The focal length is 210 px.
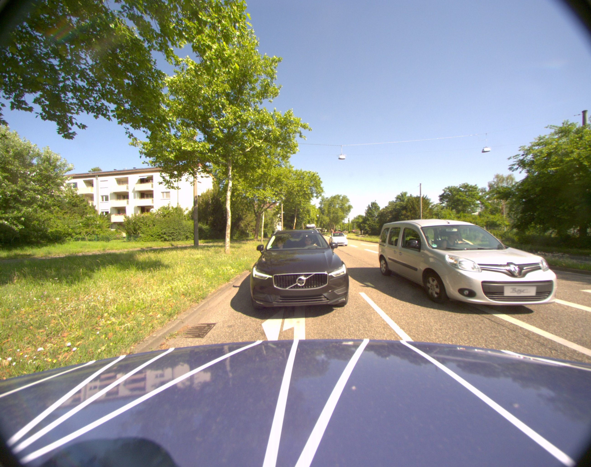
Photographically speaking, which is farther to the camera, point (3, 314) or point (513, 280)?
point (3, 314)

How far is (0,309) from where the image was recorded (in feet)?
13.4

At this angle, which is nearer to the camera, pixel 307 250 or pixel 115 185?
pixel 307 250

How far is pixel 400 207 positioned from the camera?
50528mm

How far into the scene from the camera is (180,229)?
2840 cm

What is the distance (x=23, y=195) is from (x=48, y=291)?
615 inches

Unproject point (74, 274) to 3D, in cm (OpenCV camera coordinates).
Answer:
(-730, 127, 681)

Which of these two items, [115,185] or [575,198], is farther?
[115,185]

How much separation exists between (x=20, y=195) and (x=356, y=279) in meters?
23.7

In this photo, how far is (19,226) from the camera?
44.8ft

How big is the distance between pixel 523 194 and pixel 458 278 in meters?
19.2

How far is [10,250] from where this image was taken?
51.8 feet

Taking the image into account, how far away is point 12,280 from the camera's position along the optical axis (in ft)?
20.8

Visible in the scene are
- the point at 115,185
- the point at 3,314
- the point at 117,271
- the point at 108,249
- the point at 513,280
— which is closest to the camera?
the point at 513,280

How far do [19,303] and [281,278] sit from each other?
584cm

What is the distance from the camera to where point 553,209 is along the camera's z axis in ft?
47.8

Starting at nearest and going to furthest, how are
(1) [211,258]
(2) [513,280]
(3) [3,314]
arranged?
1. (2) [513,280]
2. (3) [3,314]
3. (1) [211,258]

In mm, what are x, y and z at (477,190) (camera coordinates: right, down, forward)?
(43922, -10897, 50381)

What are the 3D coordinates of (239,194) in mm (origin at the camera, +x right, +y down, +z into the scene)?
(-6915, -4970, 25224)

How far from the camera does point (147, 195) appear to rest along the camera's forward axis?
3925 centimetres

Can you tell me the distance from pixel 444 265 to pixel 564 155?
19035 millimetres

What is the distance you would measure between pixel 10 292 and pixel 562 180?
2644 centimetres

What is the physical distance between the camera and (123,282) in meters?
6.42
